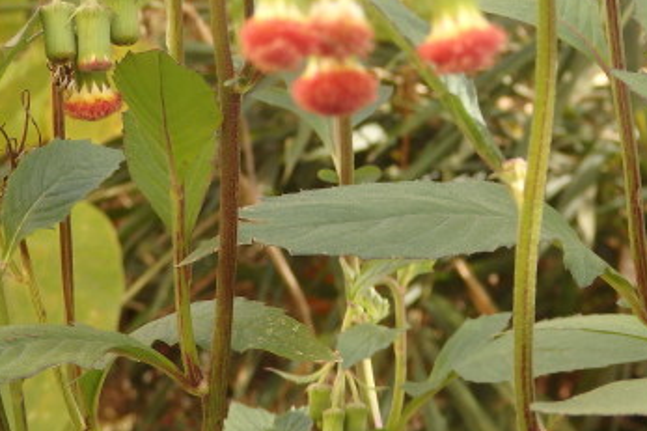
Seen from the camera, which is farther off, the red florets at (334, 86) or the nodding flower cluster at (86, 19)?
nodding flower cluster
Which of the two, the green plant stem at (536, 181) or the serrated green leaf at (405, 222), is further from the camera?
serrated green leaf
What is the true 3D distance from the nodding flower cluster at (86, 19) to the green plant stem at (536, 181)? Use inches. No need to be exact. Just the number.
4
